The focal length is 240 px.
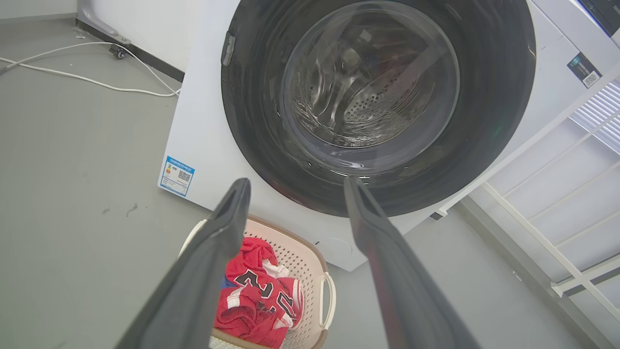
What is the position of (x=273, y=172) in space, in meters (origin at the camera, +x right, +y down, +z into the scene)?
(-0.070, 0.009, 0.489)

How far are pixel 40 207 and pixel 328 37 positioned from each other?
2.210ft

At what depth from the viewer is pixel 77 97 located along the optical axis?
718mm

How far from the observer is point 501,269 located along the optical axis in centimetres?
132.0

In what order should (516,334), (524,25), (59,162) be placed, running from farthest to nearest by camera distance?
1. (516,334)
2. (59,162)
3. (524,25)

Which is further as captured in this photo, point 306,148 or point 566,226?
point 566,226

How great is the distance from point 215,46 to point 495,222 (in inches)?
81.76

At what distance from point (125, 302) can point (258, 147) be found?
38.9 cm

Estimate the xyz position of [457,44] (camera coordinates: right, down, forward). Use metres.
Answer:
(0.221, -0.181, 0.338)

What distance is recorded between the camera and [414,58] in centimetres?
39.4

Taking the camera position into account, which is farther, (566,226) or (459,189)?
(566,226)

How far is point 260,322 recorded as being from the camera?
0.453 m

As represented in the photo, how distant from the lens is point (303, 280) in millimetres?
580

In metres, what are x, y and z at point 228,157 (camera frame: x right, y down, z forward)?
(-0.174, -0.023, 0.524)

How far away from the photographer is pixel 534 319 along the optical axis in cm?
111.7

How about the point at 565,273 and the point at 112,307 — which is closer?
the point at 112,307

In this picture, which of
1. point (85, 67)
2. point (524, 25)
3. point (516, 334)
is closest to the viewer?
point (524, 25)

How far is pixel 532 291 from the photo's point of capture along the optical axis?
1317 millimetres

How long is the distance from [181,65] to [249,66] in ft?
2.649

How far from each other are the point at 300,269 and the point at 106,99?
0.830m

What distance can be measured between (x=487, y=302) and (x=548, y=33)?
1.160 meters

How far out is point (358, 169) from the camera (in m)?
0.512

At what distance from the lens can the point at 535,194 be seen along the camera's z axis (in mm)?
1489
